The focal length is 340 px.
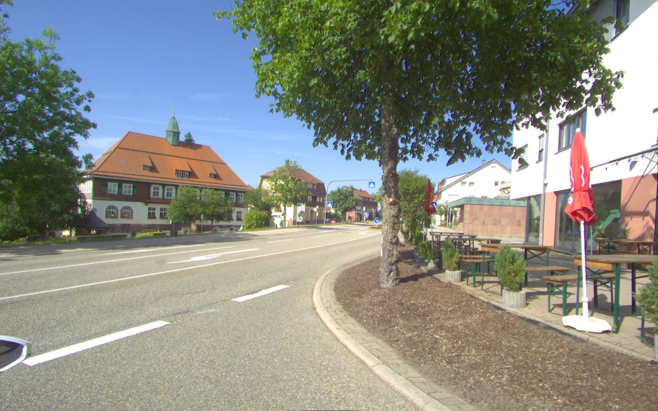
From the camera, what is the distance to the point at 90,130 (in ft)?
55.4

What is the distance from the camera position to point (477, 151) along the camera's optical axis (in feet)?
25.7

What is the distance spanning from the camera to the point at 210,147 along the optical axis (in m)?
71.9

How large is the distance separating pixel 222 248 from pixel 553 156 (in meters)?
15.2

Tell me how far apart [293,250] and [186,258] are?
4834mm

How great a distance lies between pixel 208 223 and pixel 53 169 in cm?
5284

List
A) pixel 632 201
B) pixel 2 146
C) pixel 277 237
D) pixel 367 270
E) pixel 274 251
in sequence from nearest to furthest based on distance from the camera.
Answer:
1. pixel 367 270
2. pixel 632 201
3. pixel 274 251
4. pixel 2 146
5. pixel 277 237

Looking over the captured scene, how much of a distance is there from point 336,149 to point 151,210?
57960 mm

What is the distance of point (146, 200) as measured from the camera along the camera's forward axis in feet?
186

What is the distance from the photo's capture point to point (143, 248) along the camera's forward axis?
14202 mm

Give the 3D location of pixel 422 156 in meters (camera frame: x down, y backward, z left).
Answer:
(-1.27, -7.99, -2.22)

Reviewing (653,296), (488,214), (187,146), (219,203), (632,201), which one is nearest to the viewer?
(653,296)

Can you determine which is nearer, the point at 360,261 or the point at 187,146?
the point at 360,261

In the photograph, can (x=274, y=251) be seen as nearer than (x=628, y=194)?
No

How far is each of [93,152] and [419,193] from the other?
16832 mm

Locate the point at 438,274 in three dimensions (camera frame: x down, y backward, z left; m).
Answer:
(1.35, -7.58, -2.46)

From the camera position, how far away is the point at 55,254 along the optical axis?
38.2 ft

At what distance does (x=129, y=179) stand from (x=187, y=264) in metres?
53.8

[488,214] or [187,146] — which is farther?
[187,146]

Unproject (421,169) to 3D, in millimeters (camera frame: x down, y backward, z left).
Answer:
(-1925, -15986, -4347)

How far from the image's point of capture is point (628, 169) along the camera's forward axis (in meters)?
9.82

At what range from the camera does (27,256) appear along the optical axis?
11048mm

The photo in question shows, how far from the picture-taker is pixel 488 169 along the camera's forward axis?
210 feet
